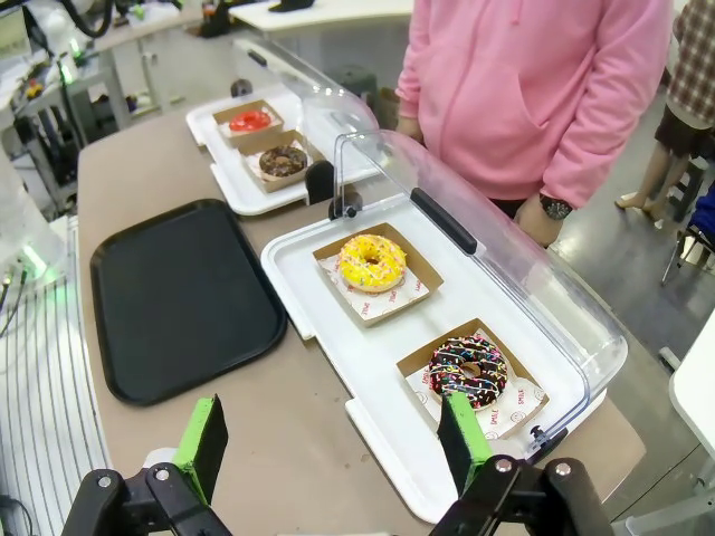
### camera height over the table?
The camera is at 45.1 cm.

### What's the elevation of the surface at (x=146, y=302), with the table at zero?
Its height is 0.0 cm.

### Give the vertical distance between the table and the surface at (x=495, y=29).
Its height is 30.0 cm.

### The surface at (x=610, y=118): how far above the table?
Its height is 23.4 cm.

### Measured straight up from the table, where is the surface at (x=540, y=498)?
Its height is 35.2 cm.

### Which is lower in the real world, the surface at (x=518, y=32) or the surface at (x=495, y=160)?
The surface at (x=495, y=160) is lower.

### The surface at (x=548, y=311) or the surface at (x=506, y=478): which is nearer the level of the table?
It's the surface at (x=548, y=311).

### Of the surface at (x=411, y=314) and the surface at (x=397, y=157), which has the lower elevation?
It's the surface at (x=411, y=314).

